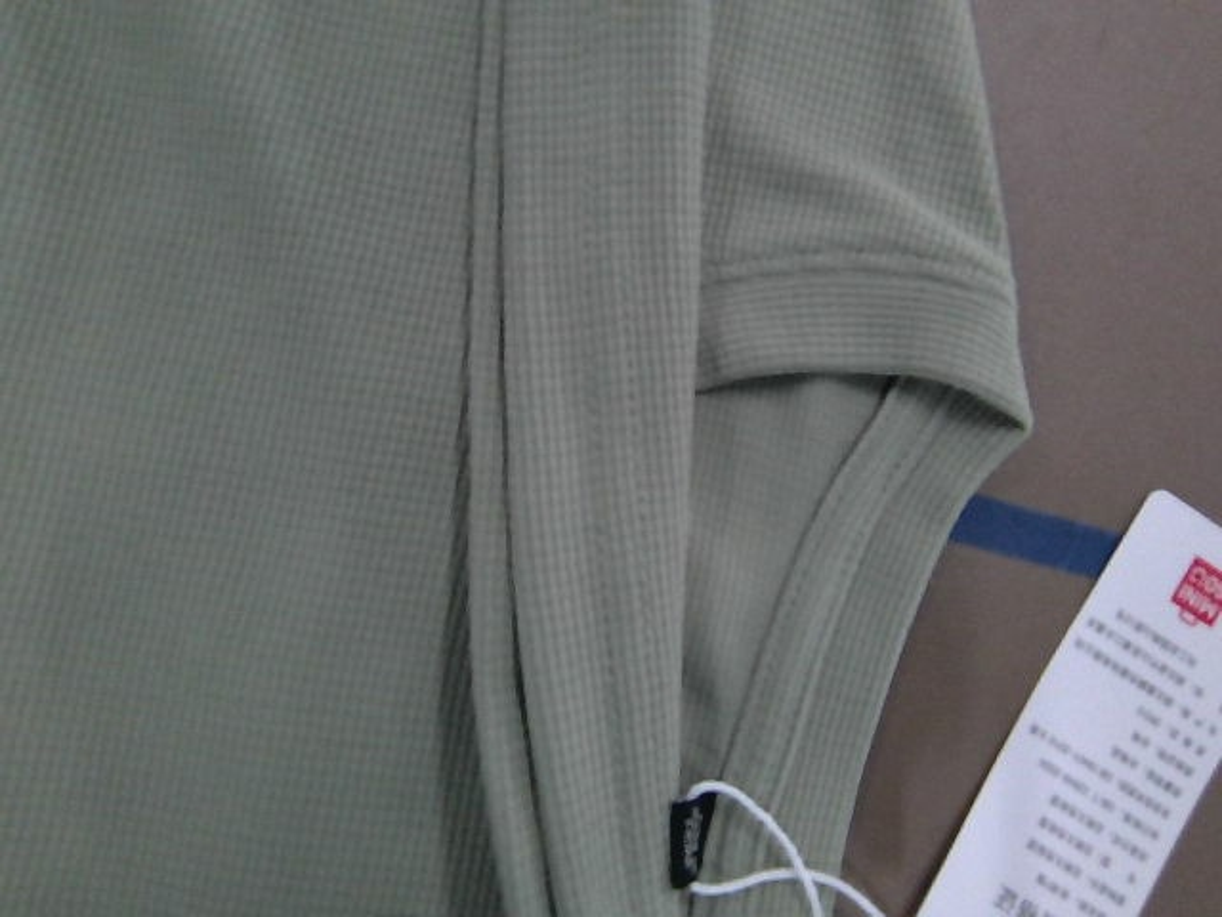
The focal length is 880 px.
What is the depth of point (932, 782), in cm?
16.5
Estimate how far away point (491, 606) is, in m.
0.152
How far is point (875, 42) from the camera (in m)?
0.166
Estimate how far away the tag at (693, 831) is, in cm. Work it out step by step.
Physical size ≈ 1.5 cm
Edges: (693, 799), (693, 881)
Size in pixels = 881 - 799 = 82 px
Depth = focal length × physical size / size in pixels = 880 × 1.5 / 82 = 16.1 cm
